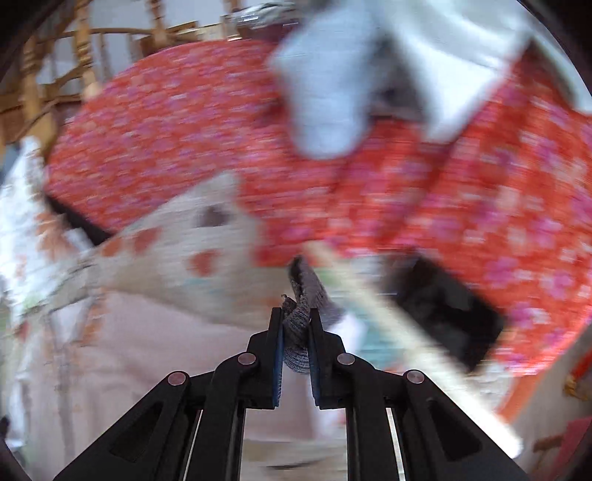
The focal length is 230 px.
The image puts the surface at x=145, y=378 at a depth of 9.3 in.
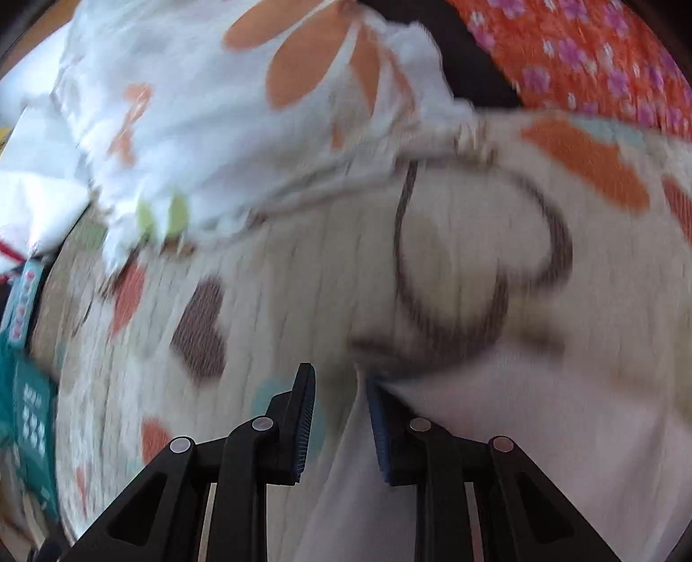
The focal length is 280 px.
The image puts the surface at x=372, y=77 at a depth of 5.5 in.
